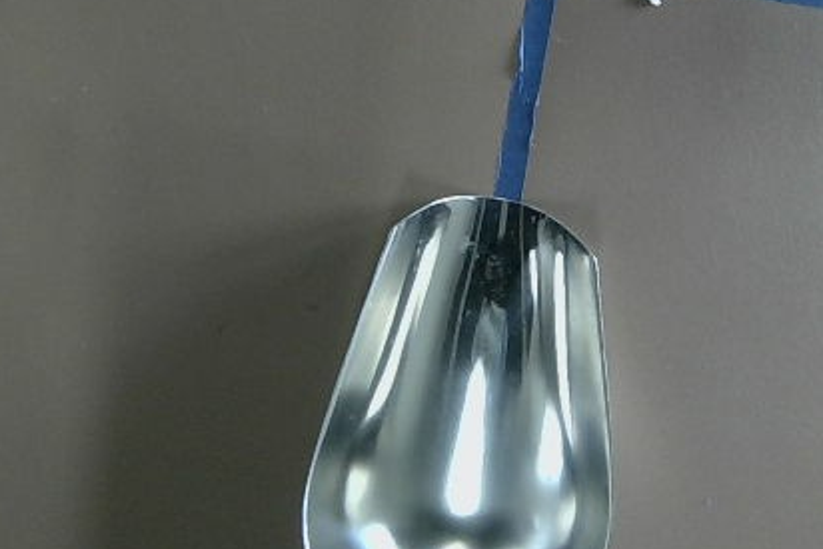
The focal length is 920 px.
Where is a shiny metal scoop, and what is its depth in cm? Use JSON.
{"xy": [456, 510], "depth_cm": 30.1}
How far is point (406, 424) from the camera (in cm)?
30.0
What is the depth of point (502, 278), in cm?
31.0
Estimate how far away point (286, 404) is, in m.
0.325
